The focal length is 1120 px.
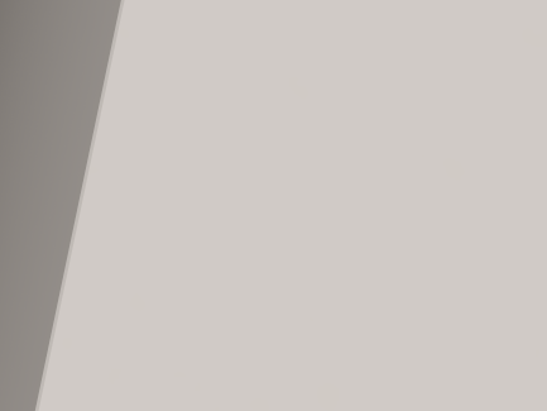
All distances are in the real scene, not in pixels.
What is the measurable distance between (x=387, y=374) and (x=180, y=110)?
20cm

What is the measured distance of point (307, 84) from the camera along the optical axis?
2.09 ft

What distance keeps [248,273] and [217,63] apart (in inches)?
4.7

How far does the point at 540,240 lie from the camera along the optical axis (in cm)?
70

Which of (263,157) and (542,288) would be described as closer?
(263,157)

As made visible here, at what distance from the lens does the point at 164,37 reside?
0.60 m

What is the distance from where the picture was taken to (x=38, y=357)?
2.02 ft

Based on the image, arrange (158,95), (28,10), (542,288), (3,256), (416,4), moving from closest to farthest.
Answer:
(158,95), (416,4), (542,288), (3,256), (28,10)

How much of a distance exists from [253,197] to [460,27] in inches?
6.4

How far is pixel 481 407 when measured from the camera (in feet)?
2.30

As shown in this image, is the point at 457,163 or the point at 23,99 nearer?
the point at 457,163

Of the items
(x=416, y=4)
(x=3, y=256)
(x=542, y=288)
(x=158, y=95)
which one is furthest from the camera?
(x=3, y=256)

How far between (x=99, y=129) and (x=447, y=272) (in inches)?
9.1

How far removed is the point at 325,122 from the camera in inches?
25.3

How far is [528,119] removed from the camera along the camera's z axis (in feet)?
2.27

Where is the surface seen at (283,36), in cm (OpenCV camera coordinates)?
(1, -10, 63)

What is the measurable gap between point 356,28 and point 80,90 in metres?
0.16

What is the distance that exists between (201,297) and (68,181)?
0.33 ft

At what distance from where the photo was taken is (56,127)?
2.27 ft

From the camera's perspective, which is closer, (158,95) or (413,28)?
(158,95)

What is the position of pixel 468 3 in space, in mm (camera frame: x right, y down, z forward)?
(115, -120, 668)

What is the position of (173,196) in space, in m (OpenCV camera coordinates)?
(-0.05, 0.00, 0.61)

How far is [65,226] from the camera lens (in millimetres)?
615
